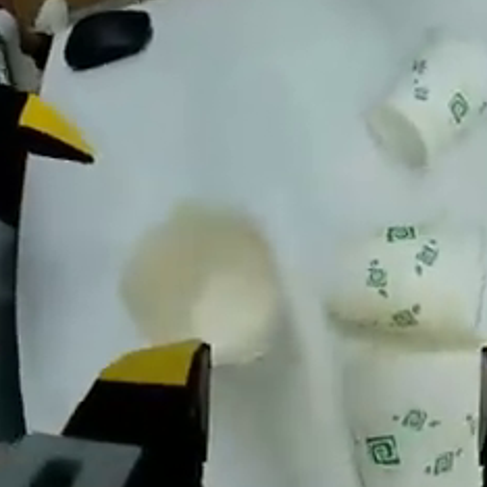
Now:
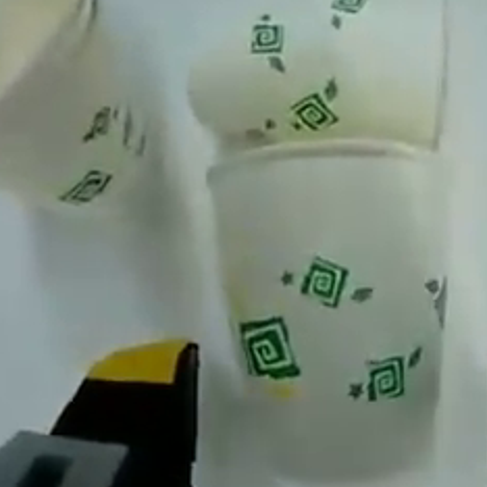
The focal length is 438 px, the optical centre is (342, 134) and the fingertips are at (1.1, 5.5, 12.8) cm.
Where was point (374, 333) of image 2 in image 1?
[439, 442]
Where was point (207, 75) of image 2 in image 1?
[338, 298]
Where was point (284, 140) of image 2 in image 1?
[382, 330]
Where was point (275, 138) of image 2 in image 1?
[378, 330]
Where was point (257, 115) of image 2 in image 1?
[367, 318]
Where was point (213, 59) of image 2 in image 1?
[342, 289]
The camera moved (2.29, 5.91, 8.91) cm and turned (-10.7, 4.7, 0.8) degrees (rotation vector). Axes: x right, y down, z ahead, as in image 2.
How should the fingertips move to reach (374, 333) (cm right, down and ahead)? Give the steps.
Match in image 1: (439, 442)
Lens distortion: too large to triangulate
Estimated depth ~ 9.6 cm
Right of the camera ~ 0.8 cm
Down from the camera ~ 4.7 cm
From the fingertips = (right, down, depth) - fingertips = (0.8, 4.7, 9.6) - (1.1, 5.5, 12.8) = (-0.3, -0.8, -3.2) cm
If I closed now, would that point be between the fingertips? maybe
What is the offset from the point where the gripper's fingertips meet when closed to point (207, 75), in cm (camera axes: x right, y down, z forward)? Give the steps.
Match in image 1: (338, 298)
Lens distortion: too large to triangulate
Estimated depth ~ 13.8 cm
Right of the camera ~ -4.4 cm
Down from the camera ~ -1.9 cm
From the fingertips = (right, down, depth) - fingertips = (-4.4, -1.9, 13.8) - (1.1, 5.5, 12.8) = (-5.5, -7.4, 1.0) cm
If I closed now, would that point be between the fingertips? no
